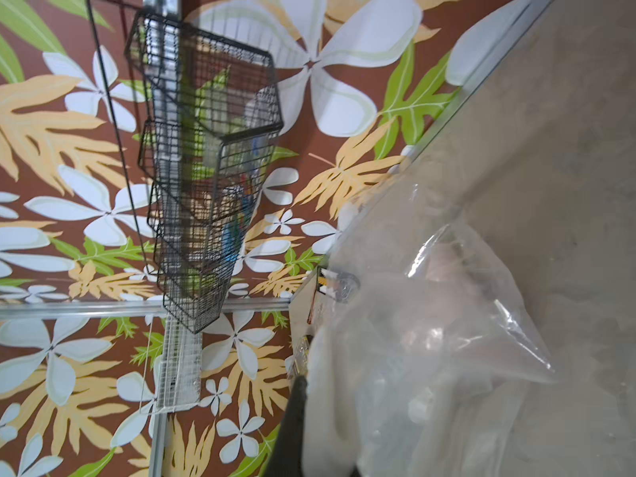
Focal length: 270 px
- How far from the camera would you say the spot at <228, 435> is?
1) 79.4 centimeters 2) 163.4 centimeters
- 1
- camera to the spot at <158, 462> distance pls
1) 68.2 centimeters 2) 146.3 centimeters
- 1
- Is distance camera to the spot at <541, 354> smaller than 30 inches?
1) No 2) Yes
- 2
